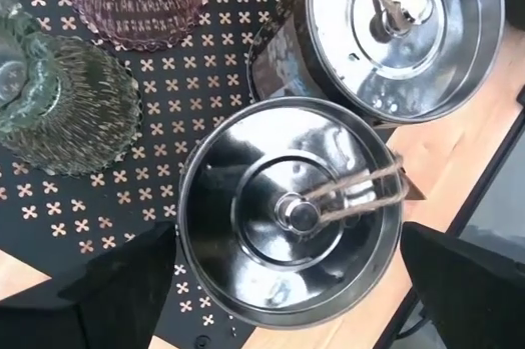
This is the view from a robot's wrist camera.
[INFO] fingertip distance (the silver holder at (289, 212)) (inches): 0.4
